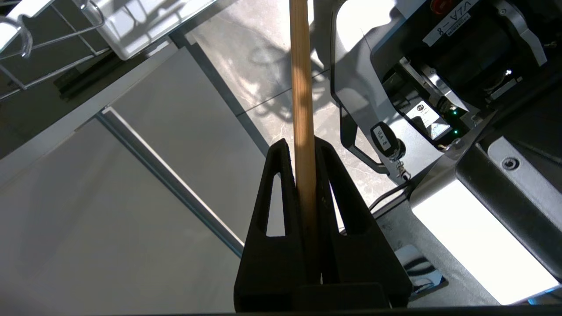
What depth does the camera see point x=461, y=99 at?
56.2 cm

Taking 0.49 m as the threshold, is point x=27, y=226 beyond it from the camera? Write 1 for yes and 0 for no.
0

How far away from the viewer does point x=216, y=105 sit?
70.4 cm

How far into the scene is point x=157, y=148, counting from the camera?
45.8 cm

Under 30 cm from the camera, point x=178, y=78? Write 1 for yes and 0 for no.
0

